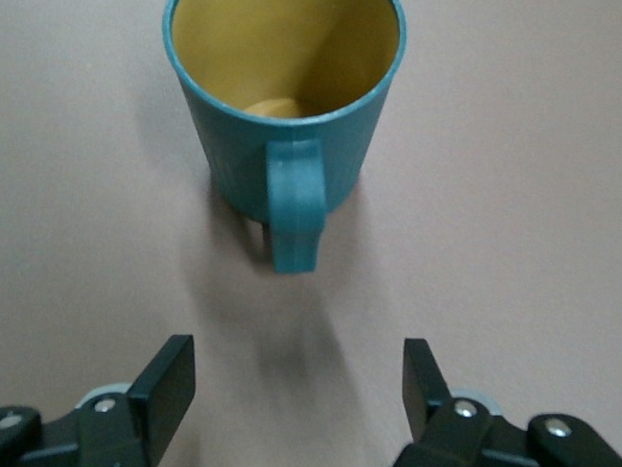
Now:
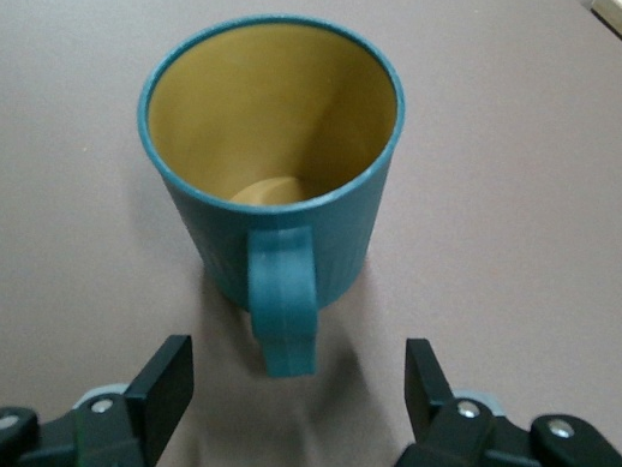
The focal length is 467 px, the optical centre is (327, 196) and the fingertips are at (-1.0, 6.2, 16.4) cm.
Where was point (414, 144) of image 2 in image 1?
[407, 71]
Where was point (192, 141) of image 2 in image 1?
[208, 56]
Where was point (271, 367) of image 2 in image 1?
[280, 264]
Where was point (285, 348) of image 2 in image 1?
[294, 246]
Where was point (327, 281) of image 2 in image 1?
[330, 189]
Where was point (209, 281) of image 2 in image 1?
[216, 190]
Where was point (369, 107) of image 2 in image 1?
[371, 34]
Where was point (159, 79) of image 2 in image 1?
out of view
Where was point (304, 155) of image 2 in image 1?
[304, 78]
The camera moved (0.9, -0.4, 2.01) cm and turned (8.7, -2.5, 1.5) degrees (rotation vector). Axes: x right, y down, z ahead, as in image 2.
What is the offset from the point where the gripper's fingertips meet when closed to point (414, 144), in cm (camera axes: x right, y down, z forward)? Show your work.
Match in image 1: (407, 71)
Lens distortion: small
Corrected for the turn = (407, 71) rotated by (-8.7, 2.5, -1.5) degrees = (423, 142)
Parallax in x = 423 - 414 = 9 px, too small to triangulate
Depth by eye: about 25.9 cm
Right of the camera = (x - centre x) * depth / focal length = (414 - 327) * 25.9 / 467 = 4.8 cm
Down from the camera = (y - centre y) * depth / focal length = (144 - 196) * 25.9 / 467 = -2.9 cm
Offset = (right, down, depth) - fingertips = (4.8, -2.9, 25.9) - (-1.0, 6.2, 16.4) = (5.8, -9.1, 9.5) cm
Between the fingers? no
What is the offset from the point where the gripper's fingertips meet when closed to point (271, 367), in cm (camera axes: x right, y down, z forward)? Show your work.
Match in image 1: (280, 264)
Lens distortion: small
Corrected for the turn = (280, 264) rotated by (-8.7, 2.5, -1.5) degrees = (302, 339)
Parallax in x = 302 - 271 = 31 px
Pixels from centre = 302 - 327 = -25 px
Depth = (focal length * move right - pixels from centre * move ahead) / parallax = (467 * 0.9 - (-25) * 2.01) / 31 = (420.3 - (-50.25)) / 31 = 470.55 / 31 = 15.2 cm
Right of the camera = (x - centre x) * depth / focal length = (271 - 327) * 15.2 / 467 = -1.8 cm
Down from the camera = (y - centre y) * depth / focal length = (367 - 196) * 15.2 / 467 = 5.6 cm
Offset = (right, down, depth) - fingertips = (-1.8, 5.6, 15.2) - (-1.0, 6.2, 16.4) = (-0.8, -0.6, -1.2) cm
Between the fingers? yes
